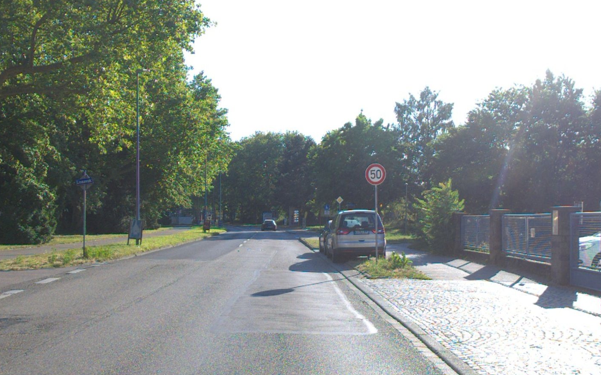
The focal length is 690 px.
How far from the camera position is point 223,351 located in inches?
298

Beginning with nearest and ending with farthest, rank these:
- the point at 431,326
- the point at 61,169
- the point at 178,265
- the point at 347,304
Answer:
the point at 431,326 < the point at 347,304 < the point at 178,265 < the point at 61,169

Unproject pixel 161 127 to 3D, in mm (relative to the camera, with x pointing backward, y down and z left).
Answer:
(-52024, -4328, 10488)

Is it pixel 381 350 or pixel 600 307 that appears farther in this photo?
pixel 600 307

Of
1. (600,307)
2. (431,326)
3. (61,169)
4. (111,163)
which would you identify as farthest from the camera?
(111,163)

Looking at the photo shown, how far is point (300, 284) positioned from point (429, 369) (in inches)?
335

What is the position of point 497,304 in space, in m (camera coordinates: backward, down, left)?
(-11.39, 1.85, -3.27)

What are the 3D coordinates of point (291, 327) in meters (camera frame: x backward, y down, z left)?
(-9.20, 1.80, 0.12)

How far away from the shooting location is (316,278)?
16.7 meters

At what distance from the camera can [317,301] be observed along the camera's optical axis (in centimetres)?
1189

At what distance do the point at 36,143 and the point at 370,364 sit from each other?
32929 millimetres

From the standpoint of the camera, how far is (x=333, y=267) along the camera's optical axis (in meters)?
20.9

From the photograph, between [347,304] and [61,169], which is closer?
[347,304]

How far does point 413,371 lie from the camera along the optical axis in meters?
6.49

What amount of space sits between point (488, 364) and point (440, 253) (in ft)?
62.8

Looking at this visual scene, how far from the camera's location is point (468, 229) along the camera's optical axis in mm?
24149

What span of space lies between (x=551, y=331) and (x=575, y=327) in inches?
20.0

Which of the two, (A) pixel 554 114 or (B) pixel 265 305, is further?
(A) pixel 554 114

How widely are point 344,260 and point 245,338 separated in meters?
15.1

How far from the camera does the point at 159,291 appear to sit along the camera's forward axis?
1353 cm

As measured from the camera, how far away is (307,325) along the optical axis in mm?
9320

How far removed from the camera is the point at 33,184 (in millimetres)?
35463

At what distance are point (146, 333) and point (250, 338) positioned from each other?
52.8 inches
